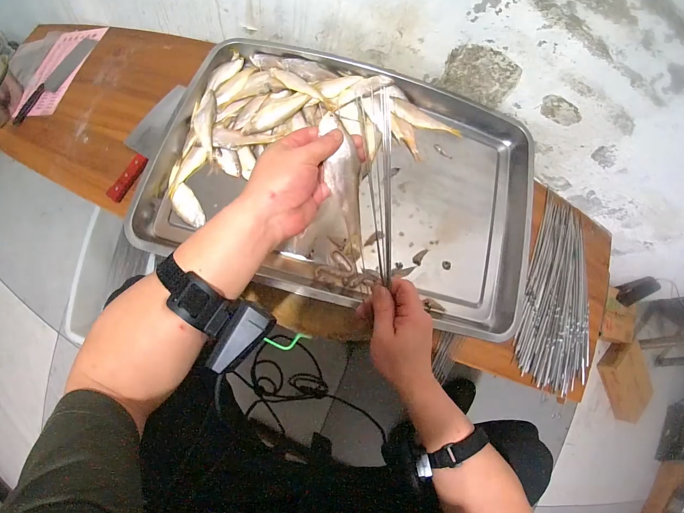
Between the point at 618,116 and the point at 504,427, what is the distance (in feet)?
1.752

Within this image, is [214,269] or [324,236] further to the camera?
[324,236]

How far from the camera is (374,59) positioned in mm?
538

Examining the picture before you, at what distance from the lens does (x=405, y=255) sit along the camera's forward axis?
19.17 inches

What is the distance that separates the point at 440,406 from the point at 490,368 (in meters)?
0.282

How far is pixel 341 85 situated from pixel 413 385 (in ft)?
1.512

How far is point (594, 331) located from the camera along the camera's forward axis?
1.899ft

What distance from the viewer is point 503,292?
0.476m

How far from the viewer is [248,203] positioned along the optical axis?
27.3 cm

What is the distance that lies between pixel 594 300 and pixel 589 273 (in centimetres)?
6.4

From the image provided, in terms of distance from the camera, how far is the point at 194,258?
0.259 meters

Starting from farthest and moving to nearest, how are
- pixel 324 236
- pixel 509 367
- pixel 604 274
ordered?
pixel 604 274 → pixel 509 367 → pixel 324 236

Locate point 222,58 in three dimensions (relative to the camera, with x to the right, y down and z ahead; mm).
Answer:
(-215, -352, 489)

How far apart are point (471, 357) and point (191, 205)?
0.518 meters

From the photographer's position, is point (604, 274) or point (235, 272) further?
point (604, 274)

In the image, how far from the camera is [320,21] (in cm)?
48.9

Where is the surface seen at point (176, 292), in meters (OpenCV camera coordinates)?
(-0.136, 0.028, 0.248)

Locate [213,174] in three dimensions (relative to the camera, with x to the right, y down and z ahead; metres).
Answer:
(-0.205, -0.132, 0.495)

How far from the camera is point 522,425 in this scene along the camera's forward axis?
0.401 metres

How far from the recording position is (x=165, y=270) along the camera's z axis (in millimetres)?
257

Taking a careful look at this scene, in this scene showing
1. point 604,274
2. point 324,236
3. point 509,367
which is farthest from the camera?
point 604,274

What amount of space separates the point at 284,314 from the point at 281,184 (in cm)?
22.1

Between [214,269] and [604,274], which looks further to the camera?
[604,274]
